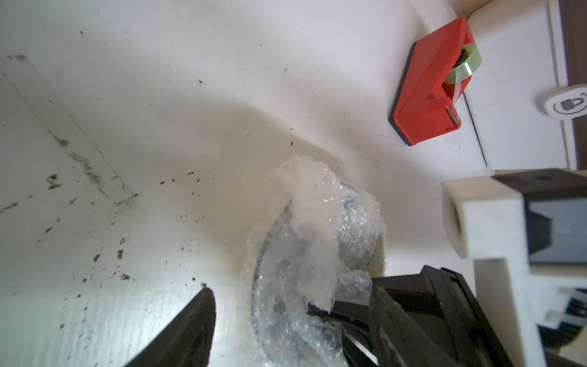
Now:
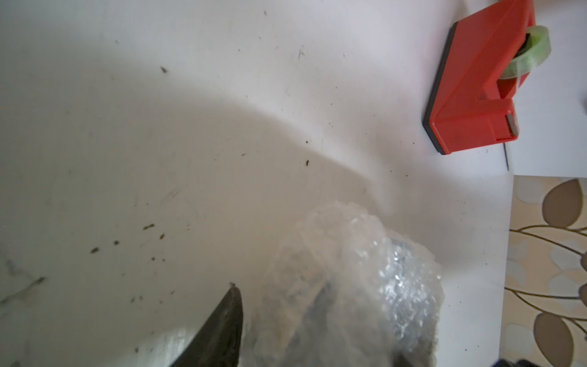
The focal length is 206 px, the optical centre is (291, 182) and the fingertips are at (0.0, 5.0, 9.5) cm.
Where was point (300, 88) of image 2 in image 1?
[285, 92]
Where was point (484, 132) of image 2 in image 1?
[435, 124]
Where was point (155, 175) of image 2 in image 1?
[194, 142]
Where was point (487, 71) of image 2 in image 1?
[434, 78]
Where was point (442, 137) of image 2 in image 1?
[405, 130]
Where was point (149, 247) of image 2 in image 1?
[191, 185]
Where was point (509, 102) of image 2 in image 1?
[447, 99]
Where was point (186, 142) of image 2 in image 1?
[212, 125]
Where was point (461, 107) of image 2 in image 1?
[415, 105]
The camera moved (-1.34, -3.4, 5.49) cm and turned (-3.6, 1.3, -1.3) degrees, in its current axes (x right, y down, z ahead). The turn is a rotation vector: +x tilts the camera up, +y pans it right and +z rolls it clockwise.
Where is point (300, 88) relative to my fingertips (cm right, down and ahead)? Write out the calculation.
In image 1: (285, 92)
Lens distortion: small
Without the rotation = (285, 92) rotated by (3.6, -1.3, 1.3) degrees = (282, 76)
Shift in x = 282 - 300 = -18 px
Pixels from centre = 282 - 291 = -9 px
Depth = (focal length × move right - pixels from centre × move ahead) / shift = (206 × (-1.34) - (-9) × 5.49) / (-18) = (-276.04 - (-49.41)) / (-18) = -226.63 / (-18) = 12.6 cm
Right of the camera ≈ 0.5 cm
Down from the camera ≈ -5.4 cm
From the fingertips = (right, down, depth) - fingertips = (0.5, -5.4, 12.6) - (0.0, 5.0, 9.5) = (0.5, -10.4, 3.1) cm
Between the fingers? no
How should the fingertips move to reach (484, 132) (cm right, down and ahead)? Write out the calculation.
In image 1: (435, 124)
Lens distortion: small
Without the rotation = (435, 124) rotated by (3.6, -1.3, 1.3) degrees = (432, 114)
Shift in x = 432 - 484 = -52 px
Pixels from centre = 432 - 291 = 141 px
Depth = (focal length × move right - pixels from centre × move ahead) / shift = (206 × (-1.34) - 141 × 5.49) / (-52) = (-276.04 - 774.09) / (-52) = -1050.13 / (-52) = 20.2 cm
Right of the camera ≈ 19.0 cm
Down from the camera ≈ -4.6 cm
From the fingertips = (right, down, depth) - fingertips = (19.0, -4.6, 20.2) - (0.0, 5.0, 9.5) = (19.0, -9.6, 10.7) cm
Between the fingers? no
